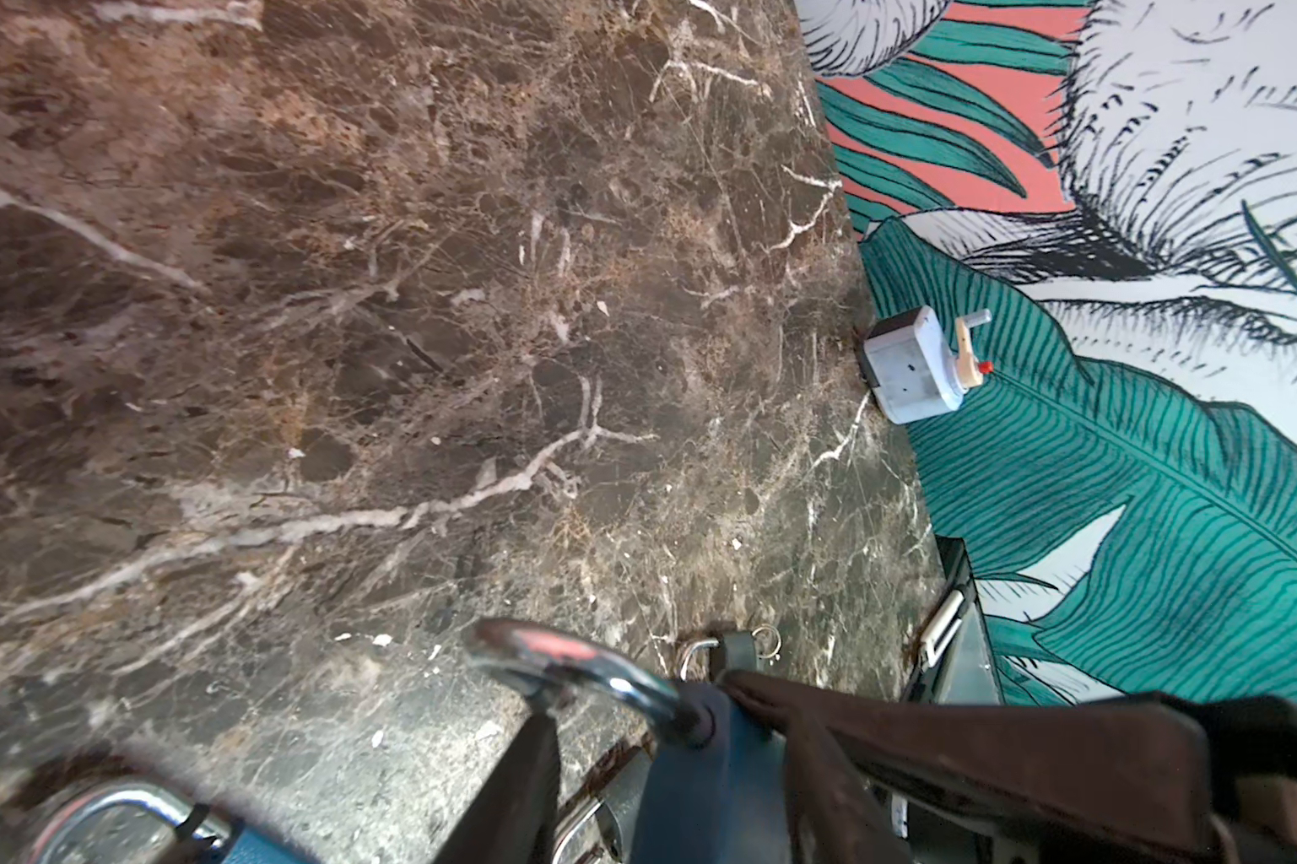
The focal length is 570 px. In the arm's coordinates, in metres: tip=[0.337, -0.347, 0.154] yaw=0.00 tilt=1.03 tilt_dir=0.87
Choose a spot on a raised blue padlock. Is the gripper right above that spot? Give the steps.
Raised blue padlock: pixel (704, 830)
Where the gripper would land: (342, 661)
Error right in the picture ≈ 0.011 m
Error up in the picture ≈ -0.015 m
Picture right, in the arm's axes = (cos(yaw), sin(yaw)) = (cos(0.00), sin(0.00)) = (1.000, 0.000)
Picture up, in the arm's axes = (-sin(yaw), cos(yaw)) = (0.000, 1.000)
Move = error right × picture right + error up × picture up = 0.011 × (1.000, 0.000) + (-0.015) × (0.000, 1.000) = (0.011, -0.015) m
New position = tip + move = (0.337, -0.347) + (0.011, -0.015) = (0.348, -0.362) m
Distance to move = √(0.011² + (-0.015)²) = 0.019 m
Lined up (within 0.02 m)? 0.019 < 0.02, so yes
